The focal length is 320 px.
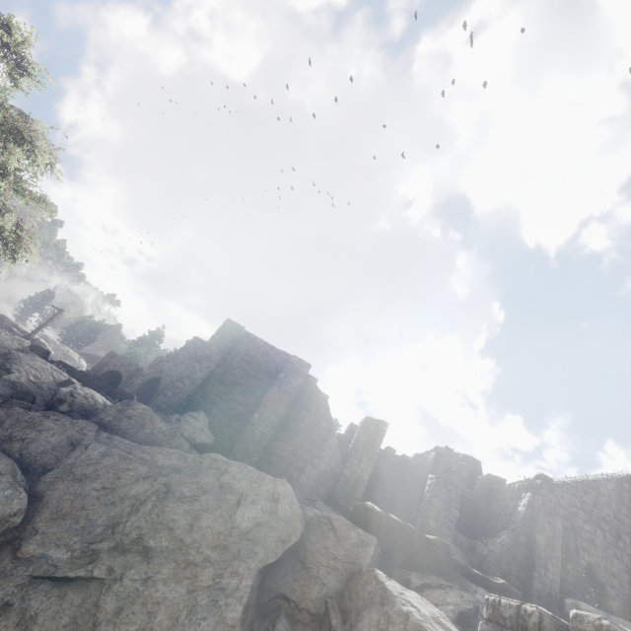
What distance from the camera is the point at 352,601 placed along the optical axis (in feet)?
28.5

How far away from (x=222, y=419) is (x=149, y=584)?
27.7 ft

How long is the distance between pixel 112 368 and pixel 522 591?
37825 mm

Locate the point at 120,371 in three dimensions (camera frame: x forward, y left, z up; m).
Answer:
(33.97, 20.97, -6.00)

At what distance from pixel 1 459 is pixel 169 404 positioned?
656 centimetres

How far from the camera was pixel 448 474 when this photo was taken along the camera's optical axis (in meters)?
16.6

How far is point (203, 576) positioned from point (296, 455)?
314 inches

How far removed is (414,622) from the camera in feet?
23.3

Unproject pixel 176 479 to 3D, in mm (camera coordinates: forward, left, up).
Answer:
(10820, 4751, -5630)

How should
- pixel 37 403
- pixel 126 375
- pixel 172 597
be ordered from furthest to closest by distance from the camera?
1. pixel 126 375
2. pixel 37 403
3. pixel 172 597

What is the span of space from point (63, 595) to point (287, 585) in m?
5.64

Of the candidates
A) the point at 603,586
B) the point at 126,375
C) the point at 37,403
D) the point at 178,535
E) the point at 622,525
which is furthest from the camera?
the point at 126,375

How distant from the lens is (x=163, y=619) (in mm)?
7578

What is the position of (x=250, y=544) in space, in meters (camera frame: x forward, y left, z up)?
(9.43, 1.93, -6.85)

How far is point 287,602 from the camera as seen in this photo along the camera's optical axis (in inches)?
348

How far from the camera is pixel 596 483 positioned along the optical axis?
18109 mm

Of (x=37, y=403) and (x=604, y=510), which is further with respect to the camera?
(x=604, y=510)

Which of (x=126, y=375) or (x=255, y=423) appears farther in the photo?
(x=126, y=375)

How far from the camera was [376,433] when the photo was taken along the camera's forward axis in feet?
56.4

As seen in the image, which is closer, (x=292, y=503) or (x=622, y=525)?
(x=292, y=503)

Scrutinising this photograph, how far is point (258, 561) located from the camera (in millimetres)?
9039

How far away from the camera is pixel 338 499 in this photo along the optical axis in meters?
15.2

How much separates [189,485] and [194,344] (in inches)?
1055
